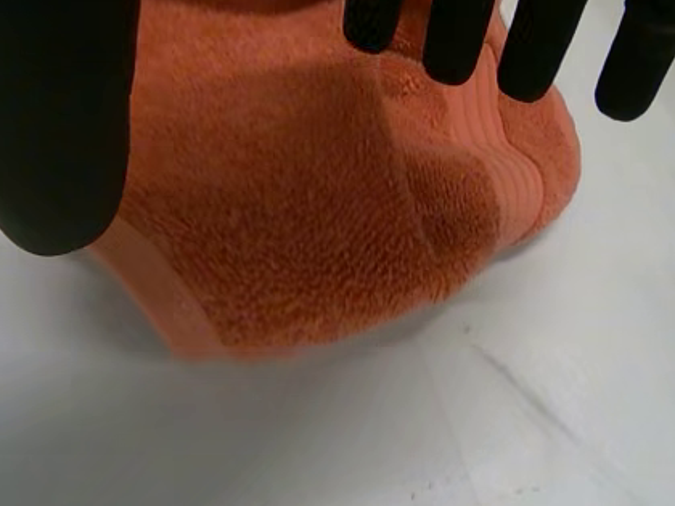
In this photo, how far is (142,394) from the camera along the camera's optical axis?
13.5 cm

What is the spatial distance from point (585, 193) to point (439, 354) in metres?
0.161

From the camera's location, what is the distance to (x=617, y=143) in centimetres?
37.2

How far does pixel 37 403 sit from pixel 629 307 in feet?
0.771

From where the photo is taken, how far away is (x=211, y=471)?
5.30 inches

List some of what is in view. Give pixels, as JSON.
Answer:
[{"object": "towel", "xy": [314, 190]}]

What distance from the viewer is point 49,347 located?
12.9cm

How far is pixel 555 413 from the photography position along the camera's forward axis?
0.206m

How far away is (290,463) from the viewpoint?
14.5cm

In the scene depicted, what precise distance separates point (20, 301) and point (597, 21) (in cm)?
51.8

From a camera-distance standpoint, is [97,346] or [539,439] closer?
[97,346]

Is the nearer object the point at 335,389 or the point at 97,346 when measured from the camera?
the point at 97,346

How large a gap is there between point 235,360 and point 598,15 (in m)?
0.510

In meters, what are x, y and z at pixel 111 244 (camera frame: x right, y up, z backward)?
(-0.049, 0.002, -0.141)

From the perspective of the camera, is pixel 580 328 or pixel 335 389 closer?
pixel 335 389

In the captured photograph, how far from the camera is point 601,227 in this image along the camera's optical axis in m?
0.297

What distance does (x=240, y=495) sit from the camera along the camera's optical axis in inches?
5.32

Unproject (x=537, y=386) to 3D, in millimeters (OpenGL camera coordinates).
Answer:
(66, -44, -208)
